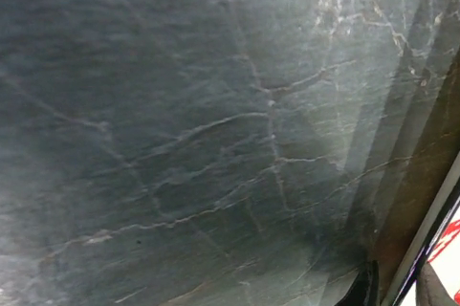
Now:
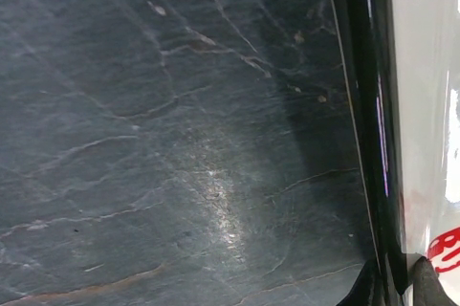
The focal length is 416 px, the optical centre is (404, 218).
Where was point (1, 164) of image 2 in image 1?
[109, 148]
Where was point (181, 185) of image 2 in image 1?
[273, 176]
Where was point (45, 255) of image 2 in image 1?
[81, 283]
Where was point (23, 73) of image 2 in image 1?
[205, 25]
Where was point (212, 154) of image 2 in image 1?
[318, 138]
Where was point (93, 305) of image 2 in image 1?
out of view
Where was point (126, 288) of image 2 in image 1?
out of view
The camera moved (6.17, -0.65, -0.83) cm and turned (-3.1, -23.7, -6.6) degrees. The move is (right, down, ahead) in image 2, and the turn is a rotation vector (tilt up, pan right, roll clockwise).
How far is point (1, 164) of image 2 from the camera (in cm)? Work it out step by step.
Same point in image 1: (109, 148)
Lens distortion: too large to triangulate
Estimated depth ≈ 7.7 cm
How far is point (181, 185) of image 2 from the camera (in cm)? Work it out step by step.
Same point in image 1: (273, 176)
Lens distortion: small
With the camera's turn undone = (273, 176) rotated by (3.1, 23.7, 6.6) degrees = (456, 150)
Parallax in x = 456 - 181 = 275 px
Pixels from centre = 456 - 404 = 52 px
Depth = (focal length · move right - pixels from centre · move ahead) / parallax = (416 · 6.17 - 52 · (-0.83)) / 275 = (2566.72 - (-43.16)) / 275 = 2609.88 / 275 = 9.5 cm
